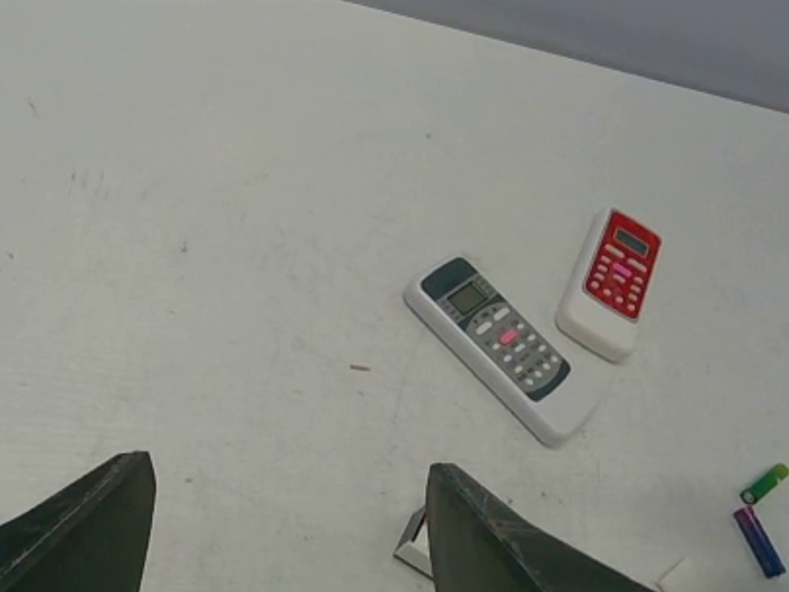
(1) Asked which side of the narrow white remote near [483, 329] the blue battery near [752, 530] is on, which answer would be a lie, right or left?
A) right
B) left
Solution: B)
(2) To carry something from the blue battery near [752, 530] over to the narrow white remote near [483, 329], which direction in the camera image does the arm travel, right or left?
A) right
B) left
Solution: B)
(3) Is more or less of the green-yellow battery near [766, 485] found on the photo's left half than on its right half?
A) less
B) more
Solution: A)
